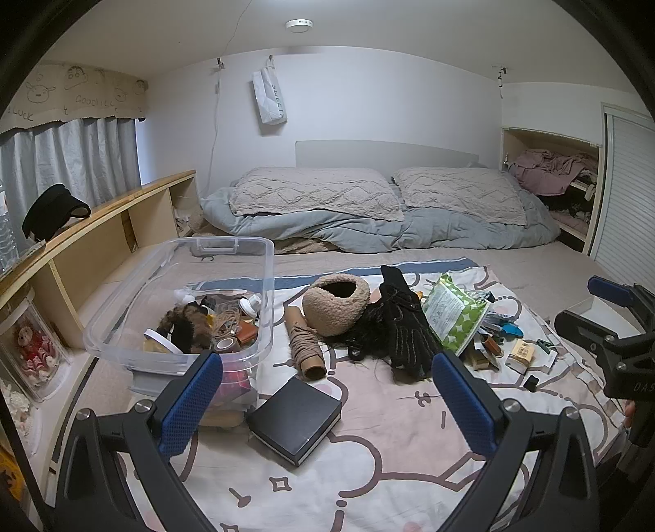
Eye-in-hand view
Query: For this image, determine the depth of the spot at pixel (464, 258). I need it in m.
Result: 0.844
Query: How far does the black box lie from the point of view of this shot, in m?
Result: 0.319
Query: Depth estimate for the fuzzy tan hat, please. I need it in m.
Result: 0.494
